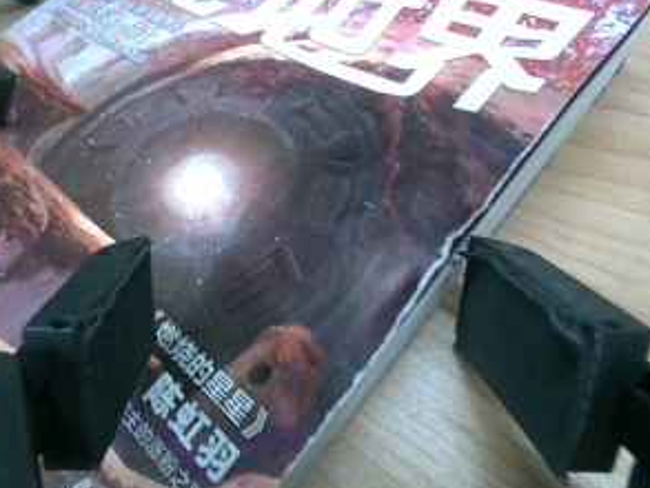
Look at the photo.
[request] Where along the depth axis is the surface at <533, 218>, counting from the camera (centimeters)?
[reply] 12
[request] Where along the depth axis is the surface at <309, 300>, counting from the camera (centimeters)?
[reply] 10
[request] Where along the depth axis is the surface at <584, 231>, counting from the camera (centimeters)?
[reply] 12
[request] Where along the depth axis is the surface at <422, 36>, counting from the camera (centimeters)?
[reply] 14
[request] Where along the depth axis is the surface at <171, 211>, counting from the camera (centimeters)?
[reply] 12
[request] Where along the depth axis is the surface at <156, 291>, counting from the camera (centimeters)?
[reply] 10
